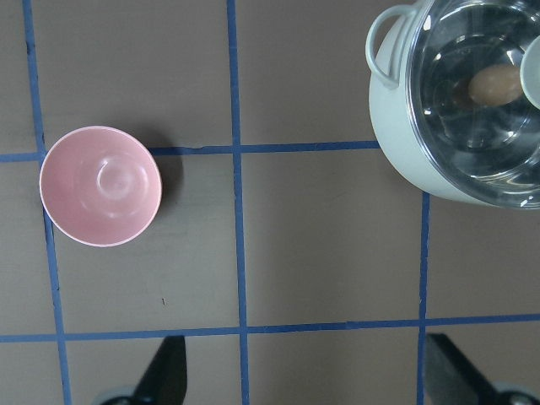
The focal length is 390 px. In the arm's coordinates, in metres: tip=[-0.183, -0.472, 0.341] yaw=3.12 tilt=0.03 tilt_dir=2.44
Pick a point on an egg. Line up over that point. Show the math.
Egg: pixel (495, 86)
Spot straight below the gripper: (277, 216)
Offset right in the picture: about 0.229 m
Offset up in the picture: about 0.147 m
Picture right, in the arm's axes = (cos(yaw), sin(yaw)) = (cos(3.12), sin(3.12)) = (-1.000, 0.022)
Picture up, in the arm's axes = (-sin(yaw), cos(yaw)) = (-0.022, -1.000)
Move = offset right * picture right + offset up * picture up = 0.229 * (-1.000, 0.022) + 0.147 * (-0.022, -1.000) = (-0.232, -0.142) m
Goal = tip + move = (-0.183, -0.472) + (-0.232, -0.142) = (-0.415, -0.614) m
Length of the move = sqrt((-0.232)^2 + (-0.142)^2) = 0.272 m
Lined up before moving (within 0.02 m)? 0.272 >= 0.02, so no
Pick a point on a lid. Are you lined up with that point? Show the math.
Lid: pixel (475, 117)
Spot straight below the gripper: (277, 216)
Offset right in the picture: about 0.229 m
Offset up in the picture: about 0.118 m
Picture right, in the arm's axes = (cos(yaw), sin(yaw)) = (cos(3.12), sin(3.12)) = (-1.000, 0.022)
Picture up, in the arm's axes = (-sin(yaw), cos(yaw)) = (-0.022, -1.000)
Move = offset right * picture right + offset up * picture up = 0.229 * (-1.000, 0.022) + 0.118 * (-0.022, -1.000) = (-0.232, -0.113) m
Goal = tip + move = (-0.183, -0.472) + (-0.232, -0.113) = (-0.415, -0.585) m
Length of the move = sqrt((-0.232)^2 + (-0.113)^2) = 0.258 m
Lined up (within 0.02 m)? 0.258 >= 0.02, so no
